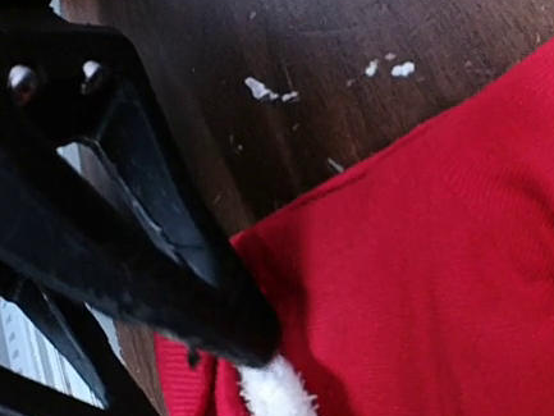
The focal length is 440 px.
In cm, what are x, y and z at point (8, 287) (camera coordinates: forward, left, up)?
(10.5, 7.6, -2.2)

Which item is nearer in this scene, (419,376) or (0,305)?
(419,376)

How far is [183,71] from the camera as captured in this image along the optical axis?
122mm

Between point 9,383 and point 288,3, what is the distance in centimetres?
10.9

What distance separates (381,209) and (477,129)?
2.2cm

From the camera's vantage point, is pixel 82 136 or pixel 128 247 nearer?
pixel 128 247

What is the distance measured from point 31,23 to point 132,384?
0.089m

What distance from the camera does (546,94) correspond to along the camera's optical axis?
0.192 ft

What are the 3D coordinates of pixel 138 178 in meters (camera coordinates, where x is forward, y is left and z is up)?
(0.089, 0.029, 0.006)

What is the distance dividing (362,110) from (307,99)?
0.047 feet

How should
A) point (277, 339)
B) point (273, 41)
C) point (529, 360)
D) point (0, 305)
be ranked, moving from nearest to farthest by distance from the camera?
1. point (529, 360)
2. point (277, 339)
3. point (273, 41)
4. point (0, 305)

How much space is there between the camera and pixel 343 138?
0.289 ft

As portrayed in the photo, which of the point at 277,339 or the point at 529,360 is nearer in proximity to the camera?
the point at 529,360

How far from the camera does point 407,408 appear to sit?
0.068 m

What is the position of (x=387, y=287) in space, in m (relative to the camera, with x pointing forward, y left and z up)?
(0.073, -0.019, -0.014)

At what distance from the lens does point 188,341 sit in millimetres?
67

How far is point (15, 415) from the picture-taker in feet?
0.242

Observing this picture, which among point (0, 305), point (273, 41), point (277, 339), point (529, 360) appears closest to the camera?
point (529, 360)

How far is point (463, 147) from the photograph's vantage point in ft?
0.218

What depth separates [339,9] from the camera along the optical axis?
0.089 meters

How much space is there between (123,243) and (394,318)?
46mm

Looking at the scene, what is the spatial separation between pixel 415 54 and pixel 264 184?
45 mm

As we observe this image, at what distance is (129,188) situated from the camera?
0.297ft
